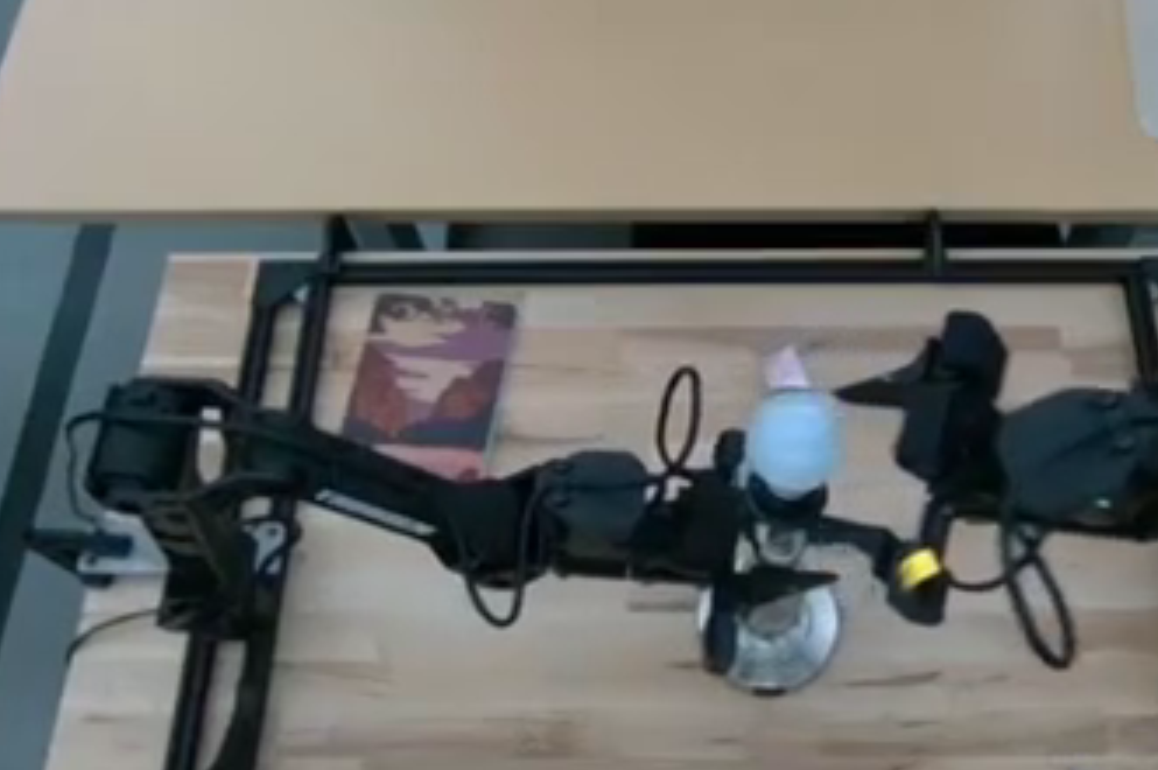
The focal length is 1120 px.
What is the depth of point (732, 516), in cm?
78.1
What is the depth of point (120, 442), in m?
0.679
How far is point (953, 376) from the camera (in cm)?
66.5
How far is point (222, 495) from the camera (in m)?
0.690
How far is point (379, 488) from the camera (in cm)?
74.5
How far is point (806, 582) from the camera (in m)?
0.839
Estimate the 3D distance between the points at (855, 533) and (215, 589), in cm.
53.8
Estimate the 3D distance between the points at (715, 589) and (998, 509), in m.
0.270
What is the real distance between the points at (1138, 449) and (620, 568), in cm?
41.8
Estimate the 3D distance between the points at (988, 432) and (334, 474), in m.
0.411
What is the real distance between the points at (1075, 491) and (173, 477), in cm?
52.9
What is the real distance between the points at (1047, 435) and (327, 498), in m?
0.456
